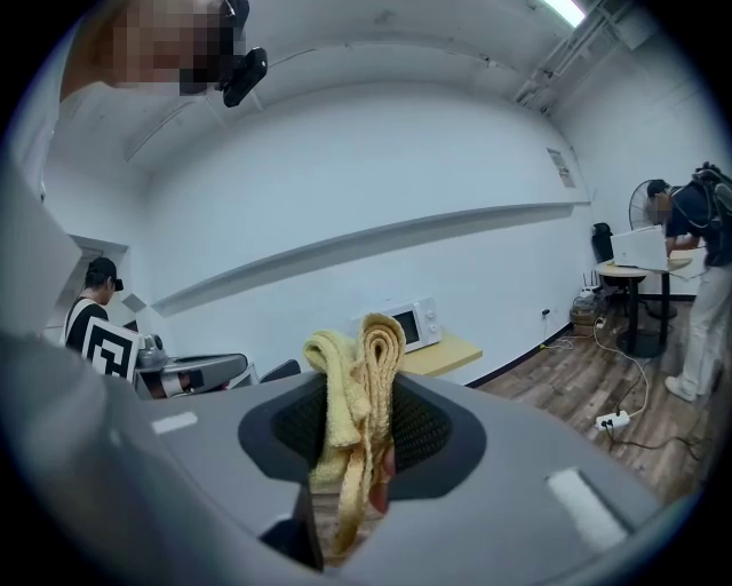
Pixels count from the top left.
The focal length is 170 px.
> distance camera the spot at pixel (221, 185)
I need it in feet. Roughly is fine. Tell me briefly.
4 ft from the camera.
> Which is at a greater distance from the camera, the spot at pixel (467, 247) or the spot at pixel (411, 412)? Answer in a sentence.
That would be the spot at pixel (467, 247).
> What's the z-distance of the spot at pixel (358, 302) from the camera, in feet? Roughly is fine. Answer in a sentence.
I'd say 4 ft.
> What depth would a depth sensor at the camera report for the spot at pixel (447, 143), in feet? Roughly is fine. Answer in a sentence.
I'd say 4 ft.
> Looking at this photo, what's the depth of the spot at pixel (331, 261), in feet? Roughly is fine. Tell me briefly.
Estimated at 4 ft.
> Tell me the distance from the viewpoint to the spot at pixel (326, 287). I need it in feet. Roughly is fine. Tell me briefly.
Roughly 4 ft.
